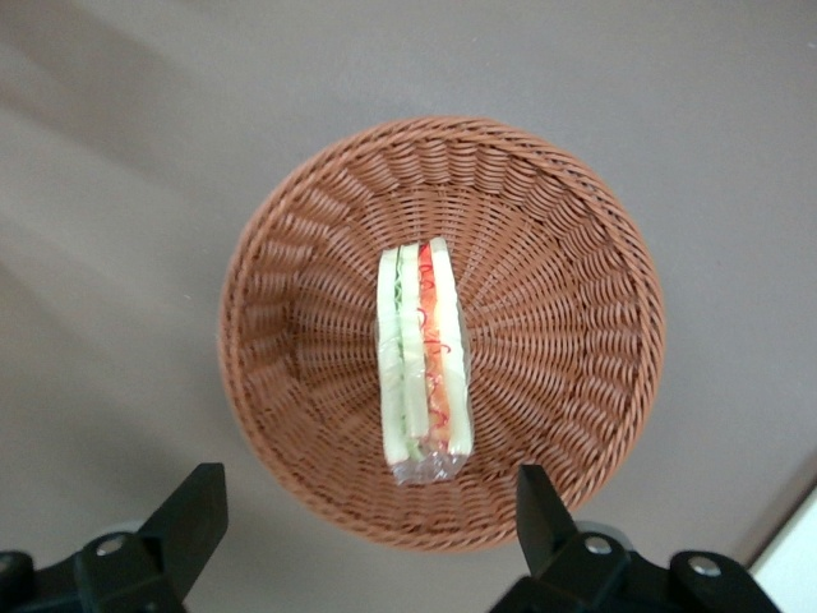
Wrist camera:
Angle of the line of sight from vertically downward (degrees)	8
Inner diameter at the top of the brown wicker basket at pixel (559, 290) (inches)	10.7
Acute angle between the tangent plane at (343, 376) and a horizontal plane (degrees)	5
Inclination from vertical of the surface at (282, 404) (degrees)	31
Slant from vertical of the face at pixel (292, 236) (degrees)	27
